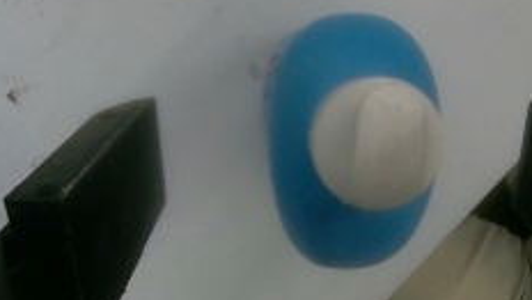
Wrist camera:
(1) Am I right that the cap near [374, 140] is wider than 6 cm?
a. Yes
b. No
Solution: b
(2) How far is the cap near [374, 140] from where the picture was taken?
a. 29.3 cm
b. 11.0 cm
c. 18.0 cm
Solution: b
